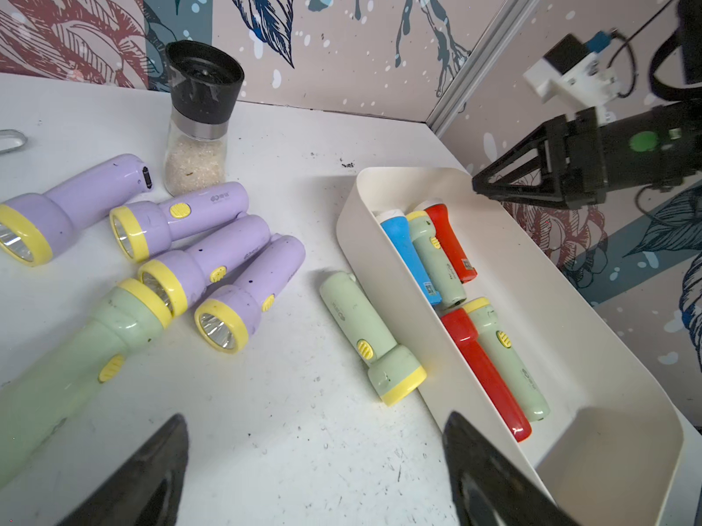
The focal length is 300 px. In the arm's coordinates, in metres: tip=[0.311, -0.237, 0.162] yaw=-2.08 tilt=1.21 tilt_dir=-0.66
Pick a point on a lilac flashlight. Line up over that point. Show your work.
Lilac flashlight: at (33, 225)
Where the gripper would land: (232, 480)
Error right in the picture ~ -0.167 m
Error up in the picture ~ 0.127 m
Picture right, in the arm's axes = (cos(yaw), sin(yaw)) = (cos(-2.08), sin(-2.08)) = (-0.487, -0.873)
Picture up, in the arm's axes = (-sin(yaw), cos(yaw)) = (0.873, -0.487)
Move = error right * picture right + error up * picture up = -0.167 * (-0.487, -0.873) + 0.127 * (0.873, -0.487) = (0.192, 0.084) m
Goal = tip + move = (0.311, -0.237) + (0.192, 0.084) = (0.503, -0.153) m
Distance to move = sqrt(0.192**2 + 0.084**2) = 0.210 m
Lined up before moving (within 0.02 m)? 0.210 >= 0.02, so no
